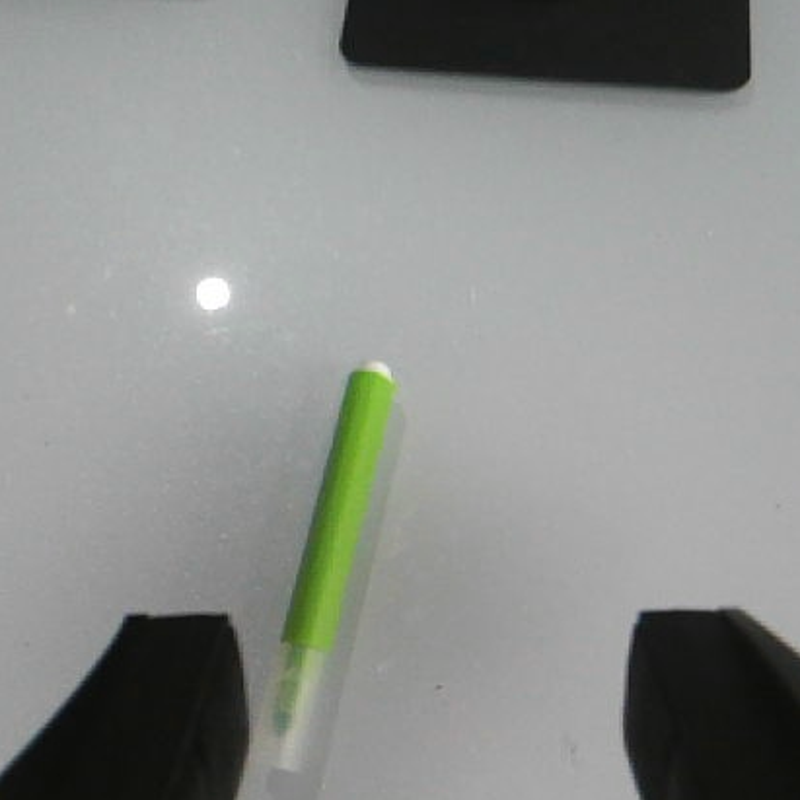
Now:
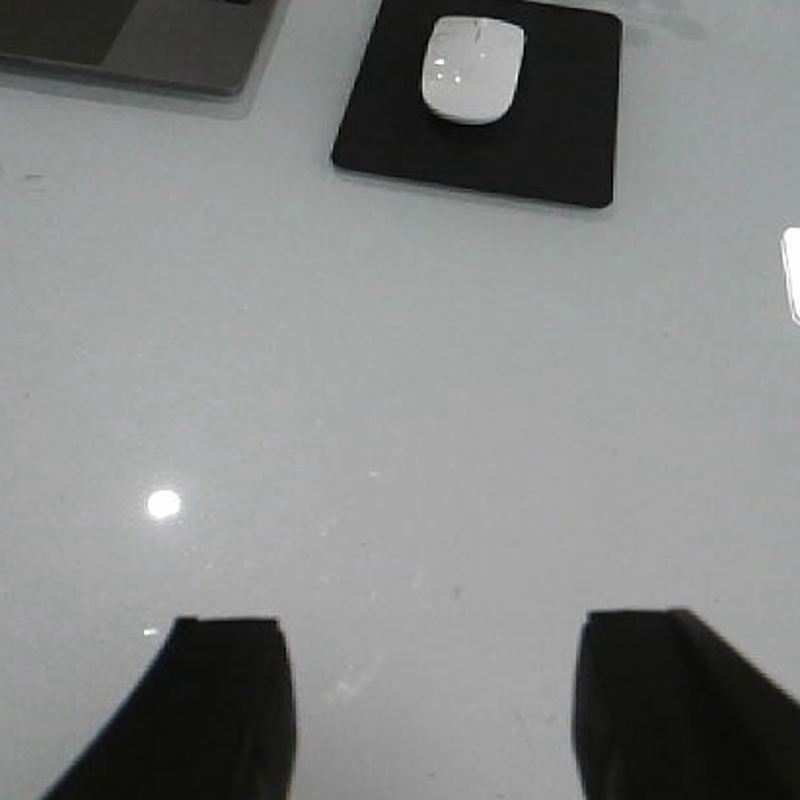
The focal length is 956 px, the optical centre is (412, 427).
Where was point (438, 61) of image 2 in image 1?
out of view
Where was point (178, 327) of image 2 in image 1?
[155, 361]
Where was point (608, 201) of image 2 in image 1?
[743, 80]
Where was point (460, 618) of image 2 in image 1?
[573, 792]
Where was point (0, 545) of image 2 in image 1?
out of view
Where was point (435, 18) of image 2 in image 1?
out of view
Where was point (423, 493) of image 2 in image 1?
[509, 598]
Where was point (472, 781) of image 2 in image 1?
out of view
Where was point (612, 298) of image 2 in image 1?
[754, 247]
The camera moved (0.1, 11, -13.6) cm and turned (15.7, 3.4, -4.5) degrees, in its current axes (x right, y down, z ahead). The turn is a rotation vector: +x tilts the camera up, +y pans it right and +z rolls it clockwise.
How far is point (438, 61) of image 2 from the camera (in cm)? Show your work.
Same point in image 1: out of view, so can't triangulate
Depth: about 57.7 cm
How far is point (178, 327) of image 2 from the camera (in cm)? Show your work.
Same point in image 1: (155, 361)
Lens distortion: small
Without the rotation = (155, 361) rotated by (-15.7, -3.4, 4.5) degrees = (84, 604)
Disparity in y = 604 - 327 = 277 px
Pixels from centre = 604 - 427 = 177 px
Depth = (focal length * move down - pixels from centre * move ahead) / disparity = (956 * 11 - 177 * (-13.6)) / 277 = (10516 - (-2407.2)) / 277 = 12923.2 / 277 = 46.7 cm
